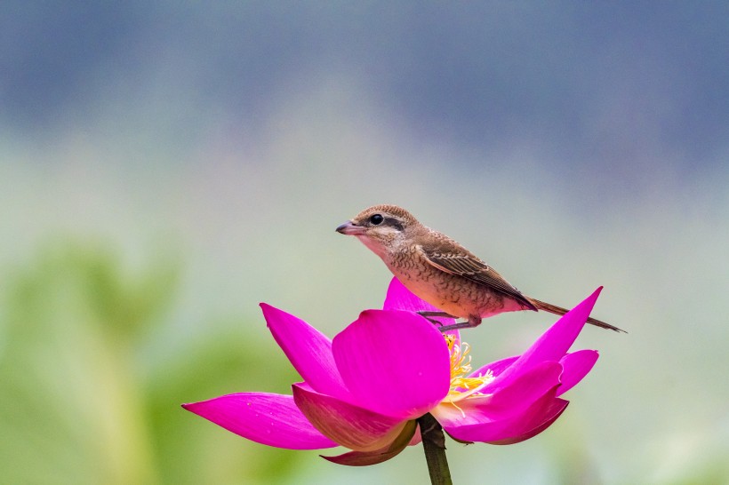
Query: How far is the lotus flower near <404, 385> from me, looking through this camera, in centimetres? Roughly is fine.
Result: 58 centimetres
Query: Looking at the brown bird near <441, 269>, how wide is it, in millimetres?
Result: 51 millimetres
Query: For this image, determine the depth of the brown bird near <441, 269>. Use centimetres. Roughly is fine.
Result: 74 centimetres
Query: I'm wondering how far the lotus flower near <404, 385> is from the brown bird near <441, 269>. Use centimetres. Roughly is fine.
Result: 18 centimetres
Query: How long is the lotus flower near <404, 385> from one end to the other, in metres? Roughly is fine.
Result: 0.21 metres
